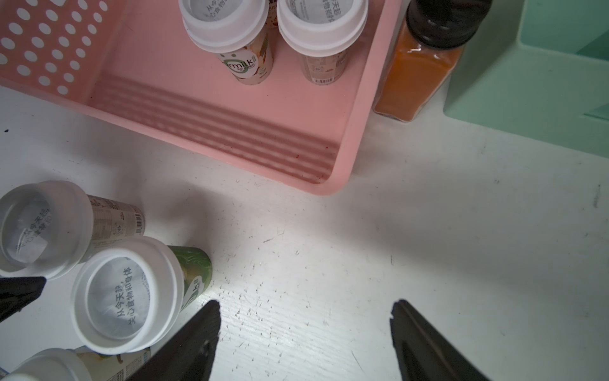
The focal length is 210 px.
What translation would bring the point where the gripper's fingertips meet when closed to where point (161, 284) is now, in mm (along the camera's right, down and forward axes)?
(-95, 8, 45)

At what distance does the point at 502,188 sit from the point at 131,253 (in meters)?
0.313

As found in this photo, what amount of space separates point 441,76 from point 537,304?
20.5 centimetres

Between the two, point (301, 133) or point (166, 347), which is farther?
point (301, 133)

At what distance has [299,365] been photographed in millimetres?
196

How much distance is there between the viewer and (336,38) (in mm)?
161

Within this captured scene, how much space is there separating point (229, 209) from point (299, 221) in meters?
0.074

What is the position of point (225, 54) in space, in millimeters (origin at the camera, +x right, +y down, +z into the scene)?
(-69, -110, 187)

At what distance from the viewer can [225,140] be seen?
23.1 centimetres

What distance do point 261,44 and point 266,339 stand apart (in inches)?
10.10

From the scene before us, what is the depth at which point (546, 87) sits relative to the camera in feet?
0.495

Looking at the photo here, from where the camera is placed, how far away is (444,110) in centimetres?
21.4

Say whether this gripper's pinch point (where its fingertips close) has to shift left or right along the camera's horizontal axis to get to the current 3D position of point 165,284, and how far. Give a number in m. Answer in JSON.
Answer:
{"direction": "left", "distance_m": 0.094}

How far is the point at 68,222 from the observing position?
6.09 inches

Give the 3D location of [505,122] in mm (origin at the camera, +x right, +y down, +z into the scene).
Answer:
(186, -57, 197)

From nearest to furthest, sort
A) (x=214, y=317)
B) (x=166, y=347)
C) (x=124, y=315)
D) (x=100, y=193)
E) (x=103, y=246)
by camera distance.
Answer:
(x=166, y=347)
(x=214, y=317)
(x=124, y=315)
(x=103, y=246)
(x=100, y=193)

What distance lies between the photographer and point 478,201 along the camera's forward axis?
0.204m

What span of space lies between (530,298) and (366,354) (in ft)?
0.502

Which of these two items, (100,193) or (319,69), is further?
(100,193)

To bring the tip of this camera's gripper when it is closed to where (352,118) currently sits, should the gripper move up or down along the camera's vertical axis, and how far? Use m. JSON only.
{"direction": "up", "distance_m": 0.093}

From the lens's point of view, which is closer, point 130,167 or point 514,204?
point 514,204

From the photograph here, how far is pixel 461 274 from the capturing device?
0.644 ft

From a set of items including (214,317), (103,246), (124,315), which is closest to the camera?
(214,317)

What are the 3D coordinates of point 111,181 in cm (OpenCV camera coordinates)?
(-21.5, -0.7, 23.7)

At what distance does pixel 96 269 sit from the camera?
0.141 m

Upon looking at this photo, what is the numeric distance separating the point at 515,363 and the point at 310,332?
177 millimetres

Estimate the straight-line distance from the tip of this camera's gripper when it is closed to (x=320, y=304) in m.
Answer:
0.119
